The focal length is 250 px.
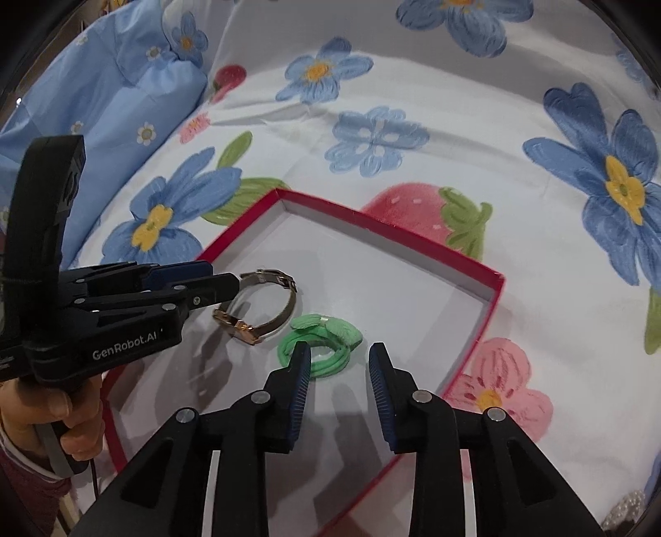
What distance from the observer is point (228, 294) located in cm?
15.6

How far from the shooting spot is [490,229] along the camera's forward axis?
0.16 metres

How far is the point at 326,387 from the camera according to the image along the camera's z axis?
0.475 ft

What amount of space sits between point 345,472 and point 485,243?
0.17 meters

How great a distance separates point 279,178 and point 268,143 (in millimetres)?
77

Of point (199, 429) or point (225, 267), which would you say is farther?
point (225, 267)

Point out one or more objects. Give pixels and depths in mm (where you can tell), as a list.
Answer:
- green hair tie (326, 331)
- watch (265, 306): 187 mm

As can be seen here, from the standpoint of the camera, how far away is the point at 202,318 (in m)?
0.20

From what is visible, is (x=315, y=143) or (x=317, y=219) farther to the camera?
(x=315, y=143)

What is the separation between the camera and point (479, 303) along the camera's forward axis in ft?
0.47

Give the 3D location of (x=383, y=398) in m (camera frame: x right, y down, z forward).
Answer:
(0.018, 0.043, 0.087)

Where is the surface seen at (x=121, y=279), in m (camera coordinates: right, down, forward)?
(-0.149, -0.003, 0.131)

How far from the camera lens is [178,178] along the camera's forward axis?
0.31 m

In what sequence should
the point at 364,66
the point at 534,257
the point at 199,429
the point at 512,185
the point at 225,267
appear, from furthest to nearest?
the point at 364,66
the point at 225,267
the point at 512,185
the point at 534,257
the point at 199,429

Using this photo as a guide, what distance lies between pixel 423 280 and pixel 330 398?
9.7 cm

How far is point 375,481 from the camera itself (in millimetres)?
87

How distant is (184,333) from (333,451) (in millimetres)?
156

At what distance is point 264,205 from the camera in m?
0.23
